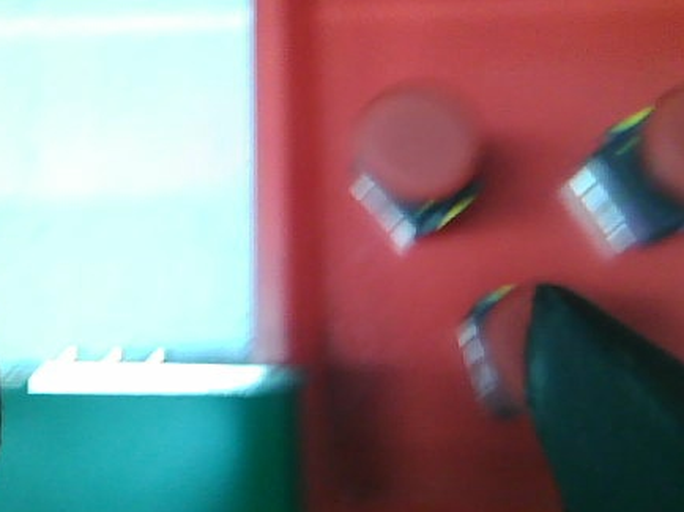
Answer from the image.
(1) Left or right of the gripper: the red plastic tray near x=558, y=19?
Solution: right
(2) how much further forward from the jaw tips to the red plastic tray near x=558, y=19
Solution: about 21.1 cm
